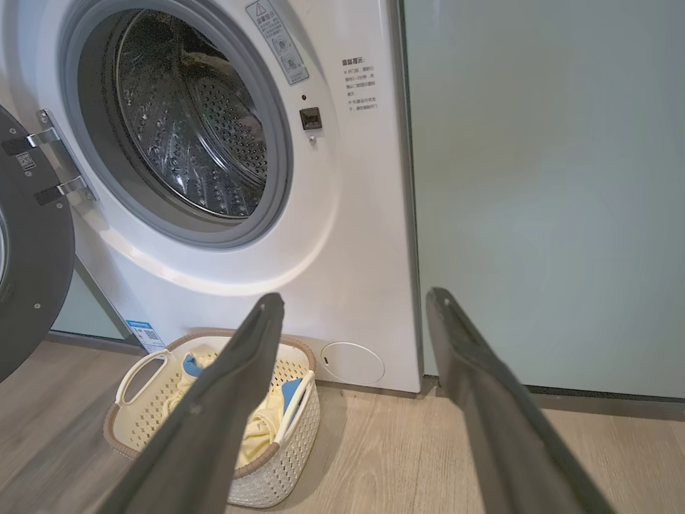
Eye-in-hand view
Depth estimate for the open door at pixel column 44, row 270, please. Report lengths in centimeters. Along the camera's viewing axis, the open door at pixel column 44, row 270 is 50.6 cm out.
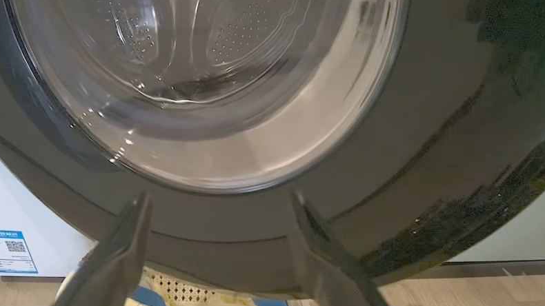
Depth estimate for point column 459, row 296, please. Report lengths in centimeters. Along the camera's viewing axis, point column 459, row 296 is 71.8 cm out.
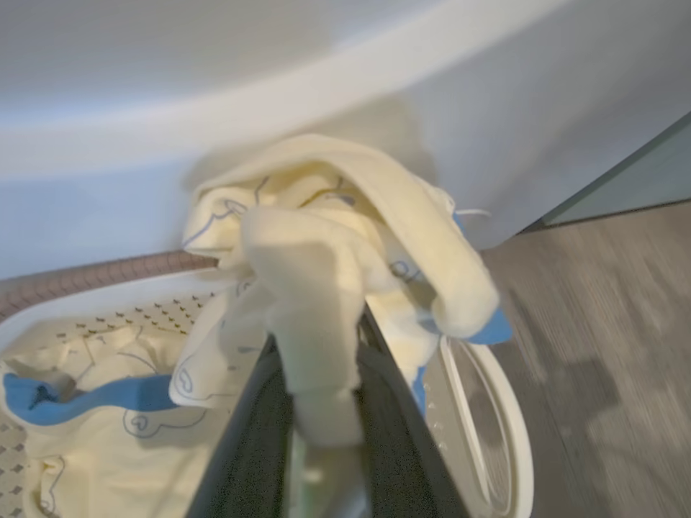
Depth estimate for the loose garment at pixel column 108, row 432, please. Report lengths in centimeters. Along the camera's viewing axis, the loose garment at pixel column 108, row 432 is 21.9 cm out.
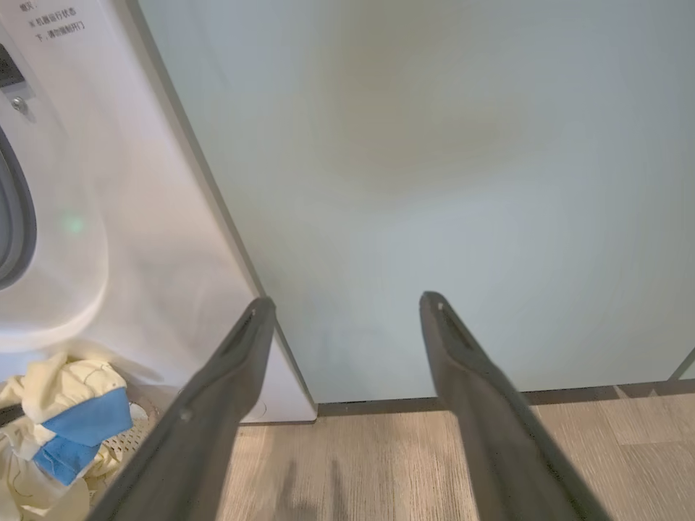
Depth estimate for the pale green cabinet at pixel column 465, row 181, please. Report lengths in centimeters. Along the camera's viewing axis, the pale green cabinet at pixel column 465, row 181 is 22.9 cm out.
